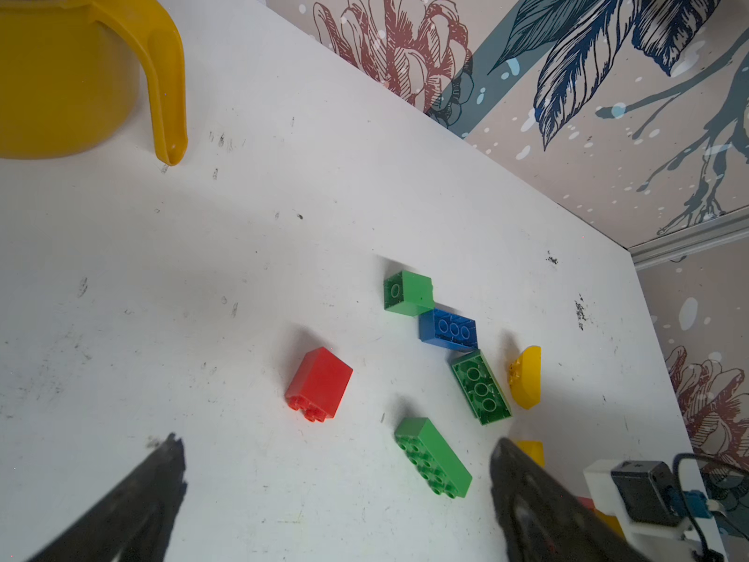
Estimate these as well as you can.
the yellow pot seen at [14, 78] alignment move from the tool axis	Left 163 mm / up 99 mm
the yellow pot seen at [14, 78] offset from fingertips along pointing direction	123 mm
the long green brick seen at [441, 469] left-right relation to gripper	Right
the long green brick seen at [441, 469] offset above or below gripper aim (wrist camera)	Down 164 mm
